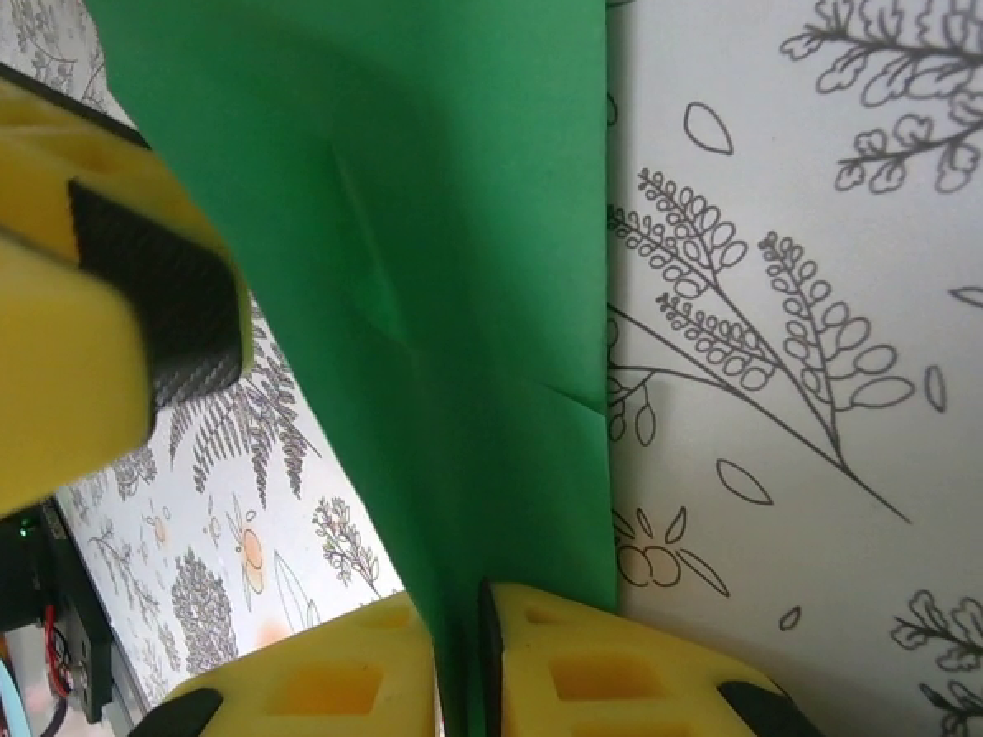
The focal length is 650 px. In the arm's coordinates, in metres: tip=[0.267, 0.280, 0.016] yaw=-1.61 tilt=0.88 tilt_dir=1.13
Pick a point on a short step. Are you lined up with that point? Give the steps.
Short step: pixel (574, 398)
Going straight down, the gripper lands at: (468, 612)
Error right in the picture ~ 0.016 m
Error up in the picture ~ 0.034 m
Picture right, in the arm's axes = (cos(yaw), sin(yaw)) = (cos(-1.61), sin(-1.61)) = (-0.039, -0.999)
Picture up, in the arm's axes = (-sin(yaw), cos(yaw)) = (0.999, -0.039)
Move = error right * picture right + error up * picture up = 0.016 * (-0.039, -0.999) + 0.034 * (0.999, -0.039) = (0.033, -0.017) m
Goal = tip + move = (0.267, 0.280) + (0.033, -0.017) = (0.300, 0.263) m
Distance to move = sqrt(0.033**2 + (-0.017)**2) = 0.037 m
Lined up (within 0.02 m)? 0.037 >= 0.02, so no
